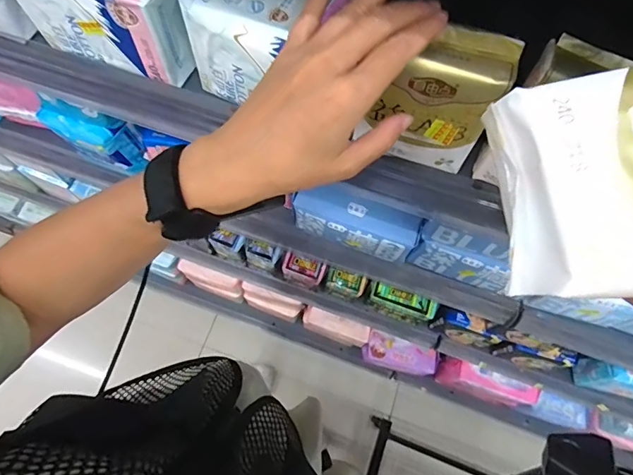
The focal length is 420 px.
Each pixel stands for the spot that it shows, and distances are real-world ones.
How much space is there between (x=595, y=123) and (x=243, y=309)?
1.109 metres

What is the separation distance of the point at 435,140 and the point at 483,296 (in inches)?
12.82

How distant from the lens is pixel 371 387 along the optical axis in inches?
51.47

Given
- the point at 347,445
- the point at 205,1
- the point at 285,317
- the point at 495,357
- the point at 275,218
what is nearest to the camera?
the point at 205,1

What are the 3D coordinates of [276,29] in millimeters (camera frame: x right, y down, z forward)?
(-26, -137, 269)

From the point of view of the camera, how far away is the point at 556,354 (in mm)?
743

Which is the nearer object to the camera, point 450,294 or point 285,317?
point 450,294

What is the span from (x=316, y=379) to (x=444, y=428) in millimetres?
371

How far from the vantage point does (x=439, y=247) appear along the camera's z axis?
1.585 feet

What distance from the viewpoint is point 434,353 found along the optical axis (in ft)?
3.565

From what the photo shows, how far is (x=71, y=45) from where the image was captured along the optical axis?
343mm

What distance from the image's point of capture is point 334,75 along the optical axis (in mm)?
216

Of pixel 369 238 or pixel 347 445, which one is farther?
pixel 347 445

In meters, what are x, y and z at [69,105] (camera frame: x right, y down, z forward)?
(-0.270, -0.145, 0.458)

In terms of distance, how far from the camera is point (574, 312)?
51.0 cm

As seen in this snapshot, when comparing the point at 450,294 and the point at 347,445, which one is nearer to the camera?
the point at 450,294

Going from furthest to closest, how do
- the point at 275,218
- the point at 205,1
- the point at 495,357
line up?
1. the point at 495,357
2. the point at 275,218
3. the point at 205,1

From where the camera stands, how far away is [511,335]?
2.391 feet

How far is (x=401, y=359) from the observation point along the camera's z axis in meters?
1.098

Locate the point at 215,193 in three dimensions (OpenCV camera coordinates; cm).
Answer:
(-5.8, -2.6, 24.3)

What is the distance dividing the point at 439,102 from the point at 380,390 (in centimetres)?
116.8

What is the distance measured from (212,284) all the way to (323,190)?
0.654 metres

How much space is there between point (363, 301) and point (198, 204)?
0.638 m
